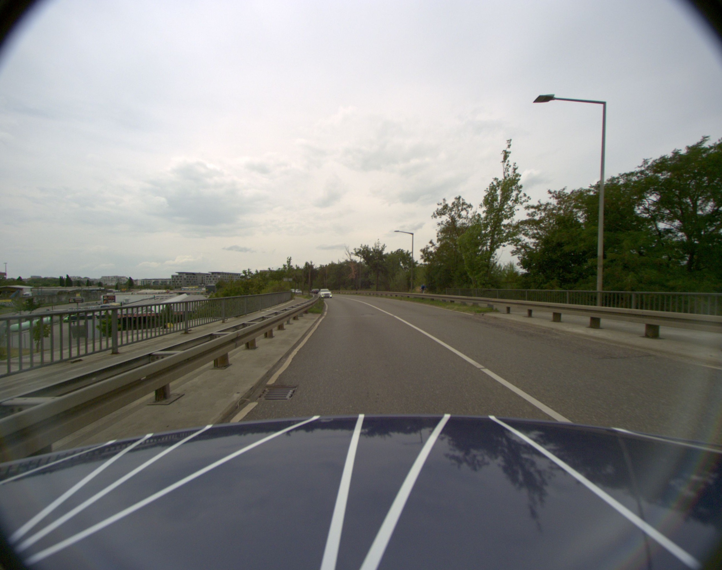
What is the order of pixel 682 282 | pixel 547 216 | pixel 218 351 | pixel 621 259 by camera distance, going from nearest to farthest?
pixel 218 351
pixel 682 282
pixel 621 259
pixel 547 216

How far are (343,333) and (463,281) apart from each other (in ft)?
56.8

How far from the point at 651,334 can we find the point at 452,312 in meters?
7.68

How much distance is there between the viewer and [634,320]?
583cm

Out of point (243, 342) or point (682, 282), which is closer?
point (243, 342)

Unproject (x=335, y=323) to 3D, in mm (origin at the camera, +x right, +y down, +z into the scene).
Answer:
(-1257, 1637, 11684)

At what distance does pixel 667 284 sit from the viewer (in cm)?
850

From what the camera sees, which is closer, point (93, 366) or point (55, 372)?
point (55, 372)

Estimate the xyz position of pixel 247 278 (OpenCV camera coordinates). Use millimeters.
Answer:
(-26722, -2180, 58981)

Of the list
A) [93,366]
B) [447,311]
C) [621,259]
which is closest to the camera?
[93,366]

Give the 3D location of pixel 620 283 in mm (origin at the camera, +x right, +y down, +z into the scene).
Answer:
(9333, -157, 9184)

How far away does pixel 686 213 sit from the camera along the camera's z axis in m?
10.4

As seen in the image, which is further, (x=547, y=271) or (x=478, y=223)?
(x=478, y=223)

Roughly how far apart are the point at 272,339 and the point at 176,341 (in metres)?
2.75

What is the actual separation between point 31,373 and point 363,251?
38.1m

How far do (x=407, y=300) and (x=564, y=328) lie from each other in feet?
51.8

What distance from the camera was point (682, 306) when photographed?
28.2 feet

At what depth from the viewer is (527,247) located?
861 inches

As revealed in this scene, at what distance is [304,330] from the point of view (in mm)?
9404

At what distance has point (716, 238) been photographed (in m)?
10.4

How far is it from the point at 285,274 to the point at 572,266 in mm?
60646

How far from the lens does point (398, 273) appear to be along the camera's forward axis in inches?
1859

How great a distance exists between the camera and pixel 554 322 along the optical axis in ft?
27.7
